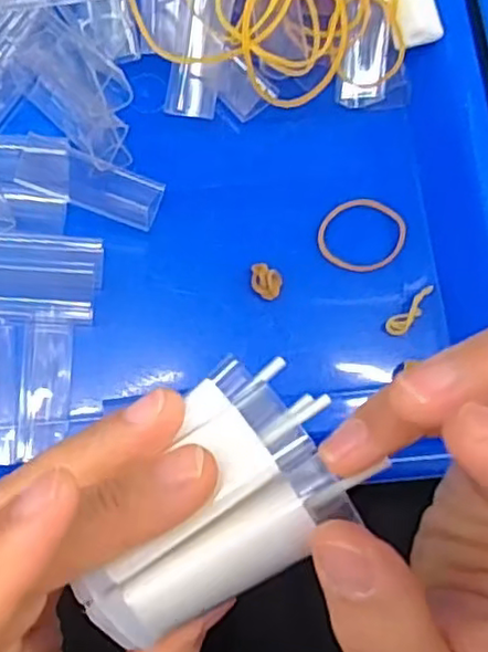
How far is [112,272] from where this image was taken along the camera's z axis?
26.9 cm

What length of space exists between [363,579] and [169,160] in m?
0.195

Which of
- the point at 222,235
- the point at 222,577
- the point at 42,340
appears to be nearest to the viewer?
the point at 222,577

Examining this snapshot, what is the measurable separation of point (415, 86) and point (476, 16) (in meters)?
0.032

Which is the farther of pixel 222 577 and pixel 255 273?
pixel 255 273

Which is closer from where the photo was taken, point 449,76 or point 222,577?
point 222,577

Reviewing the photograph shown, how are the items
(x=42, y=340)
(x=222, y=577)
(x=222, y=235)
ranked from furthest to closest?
1. (x=222, y=235)
2. (x=42, y=340)
3. (x=222, y=577)

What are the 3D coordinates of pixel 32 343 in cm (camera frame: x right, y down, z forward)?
(-8.1, 0.6, 25.4)

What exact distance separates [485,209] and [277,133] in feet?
0.281

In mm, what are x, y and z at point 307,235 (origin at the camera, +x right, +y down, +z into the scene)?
(23, -35, 290)

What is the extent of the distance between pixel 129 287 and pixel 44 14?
11.1cm

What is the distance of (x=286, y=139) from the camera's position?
0.989 ft

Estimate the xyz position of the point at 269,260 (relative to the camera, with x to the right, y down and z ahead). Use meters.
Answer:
(0.008, -0.025, 0.283)

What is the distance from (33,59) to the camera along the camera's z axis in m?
0.273

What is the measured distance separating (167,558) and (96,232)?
157 mm

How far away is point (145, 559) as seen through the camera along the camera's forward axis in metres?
0.148

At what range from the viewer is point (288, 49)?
0.293 meters

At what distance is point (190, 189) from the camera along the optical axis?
11.24 inches

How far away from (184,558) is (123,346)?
12.7cm

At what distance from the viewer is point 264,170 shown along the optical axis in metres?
0.296

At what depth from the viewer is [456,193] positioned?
29.4 cm

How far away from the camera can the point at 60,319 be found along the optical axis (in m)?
0.260

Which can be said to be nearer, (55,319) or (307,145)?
(55,319)
